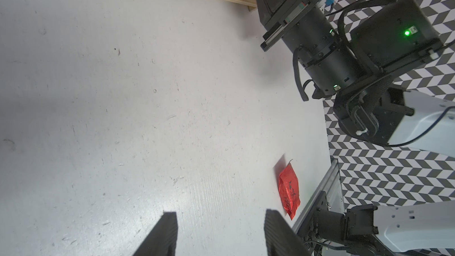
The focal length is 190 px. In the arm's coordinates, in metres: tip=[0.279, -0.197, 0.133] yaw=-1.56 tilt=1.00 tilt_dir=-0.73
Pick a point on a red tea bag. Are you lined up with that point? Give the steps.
Red tea bag: at (289, 193)
Spot straight below the gripper: (121, 185)
Error right in the picture ≈ 0.315 m
Error up in the picture ≈ -0.047 m
Picture right, in the arm's axes = (cos(yaw), sin(yaw)) = (cos(-1.56), sin(-1.56)) = (0.011, -1.000)
Picture up, in the arm's axes = (-sin(yaw), cos(yaw)) = (1.000, 0.011)
Move = error right * picture right + error up * picture up = 0.315 * (0.011, -1.000) + (-0.047) * (1.000, 0.011) = (-0.044, -0.316) m
Goal = tip + move = (0.279, -0.197) + (-0.044, -0.316) = (0.235, -0.513) m
Distance to move = sqrt((-0.044)^2 + (-0.316)^2) = 0.319 m
Lined up (within 0.02 m)? 0.319 >= 0.02, so no
